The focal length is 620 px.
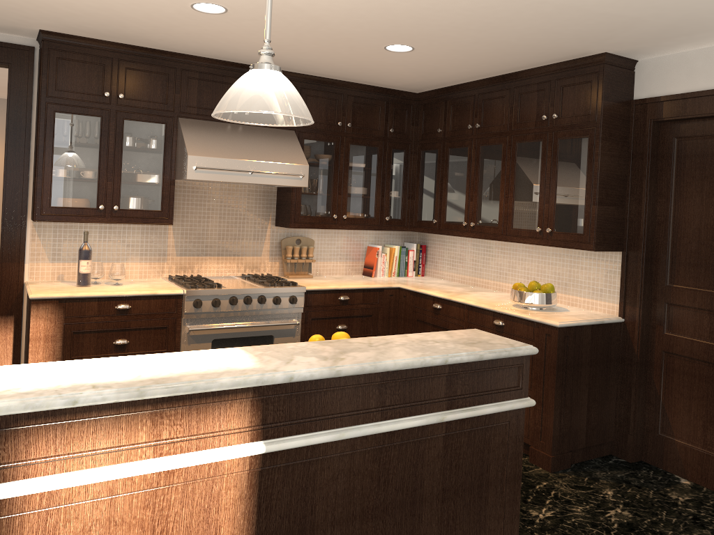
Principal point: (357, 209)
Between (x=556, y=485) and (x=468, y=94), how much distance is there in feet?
9.56

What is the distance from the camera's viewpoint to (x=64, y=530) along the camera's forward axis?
1423 millimetres

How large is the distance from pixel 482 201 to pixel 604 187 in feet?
3.49

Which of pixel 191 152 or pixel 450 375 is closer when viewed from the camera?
pixel 450 375

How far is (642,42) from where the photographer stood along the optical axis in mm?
3595

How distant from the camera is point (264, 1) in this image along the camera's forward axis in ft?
10.5

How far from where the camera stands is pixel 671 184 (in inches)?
152

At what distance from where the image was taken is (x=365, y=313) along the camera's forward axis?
5010 mm

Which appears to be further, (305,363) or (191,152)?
(191,152)

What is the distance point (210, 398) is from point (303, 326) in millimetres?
3172

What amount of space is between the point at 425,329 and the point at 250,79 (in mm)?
3421

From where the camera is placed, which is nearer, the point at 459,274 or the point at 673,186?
the point at 673,186

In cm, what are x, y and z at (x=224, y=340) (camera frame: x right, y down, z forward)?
(-95, 94, 441)

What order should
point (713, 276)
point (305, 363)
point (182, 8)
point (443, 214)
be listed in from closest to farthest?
point (305, 363), point (182, 8), point (713, 276), point (443, 214)

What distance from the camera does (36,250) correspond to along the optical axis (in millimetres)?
4313

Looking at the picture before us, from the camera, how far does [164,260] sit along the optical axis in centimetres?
477

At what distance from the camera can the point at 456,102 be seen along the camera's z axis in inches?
201

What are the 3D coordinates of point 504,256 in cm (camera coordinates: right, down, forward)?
(119, 38, 498)

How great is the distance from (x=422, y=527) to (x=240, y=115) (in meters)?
1.45

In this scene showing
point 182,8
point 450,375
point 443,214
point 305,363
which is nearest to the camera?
point 305,363

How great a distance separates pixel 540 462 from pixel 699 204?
184cm

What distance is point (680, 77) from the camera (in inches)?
148

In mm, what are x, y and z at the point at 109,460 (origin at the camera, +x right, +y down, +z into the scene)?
(-586, 597, 1460)
